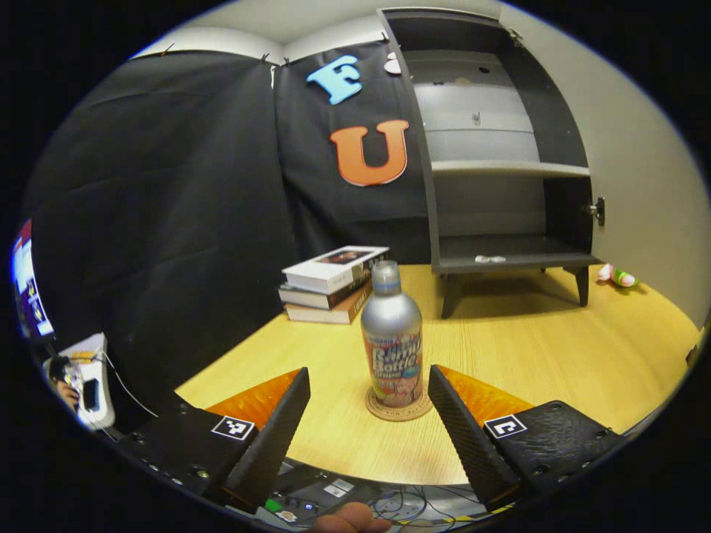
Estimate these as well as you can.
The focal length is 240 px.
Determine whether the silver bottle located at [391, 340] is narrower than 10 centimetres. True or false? true
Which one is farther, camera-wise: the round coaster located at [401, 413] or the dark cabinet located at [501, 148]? The dark cabinet is more distant.
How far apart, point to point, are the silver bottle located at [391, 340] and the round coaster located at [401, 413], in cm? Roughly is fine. 13 centimetres
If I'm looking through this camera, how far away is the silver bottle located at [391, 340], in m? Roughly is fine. Approximately 0.21 metres.
